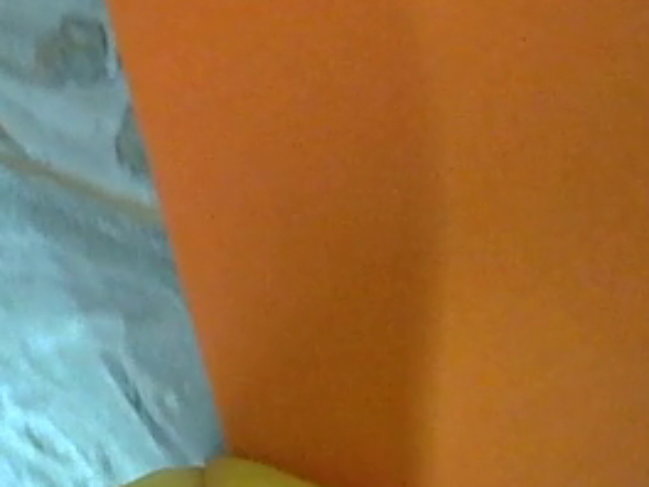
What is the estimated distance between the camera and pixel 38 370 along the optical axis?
0.345ft

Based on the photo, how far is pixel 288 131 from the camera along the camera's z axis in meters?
0.078

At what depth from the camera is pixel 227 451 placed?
0.310 ft

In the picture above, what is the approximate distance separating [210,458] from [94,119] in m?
0.035

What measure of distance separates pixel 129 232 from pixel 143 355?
0.043 ft

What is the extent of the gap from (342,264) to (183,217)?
0.64 inches

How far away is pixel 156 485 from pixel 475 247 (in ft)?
0.118

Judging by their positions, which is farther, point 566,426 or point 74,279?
point 74,279

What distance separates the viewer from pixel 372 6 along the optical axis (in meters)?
0.071

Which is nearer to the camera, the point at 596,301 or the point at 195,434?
the point at 596,301

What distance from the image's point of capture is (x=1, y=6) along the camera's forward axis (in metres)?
0.090

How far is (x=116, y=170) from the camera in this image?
0.293ft

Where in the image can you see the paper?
(637, 52)

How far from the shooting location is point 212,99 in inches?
3.17

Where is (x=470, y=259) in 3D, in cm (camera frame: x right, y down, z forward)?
(1.1, 0.1, 7.5)

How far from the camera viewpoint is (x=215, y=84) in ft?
0.262

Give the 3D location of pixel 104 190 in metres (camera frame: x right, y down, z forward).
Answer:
(-0.021, -0.005, 0.091)
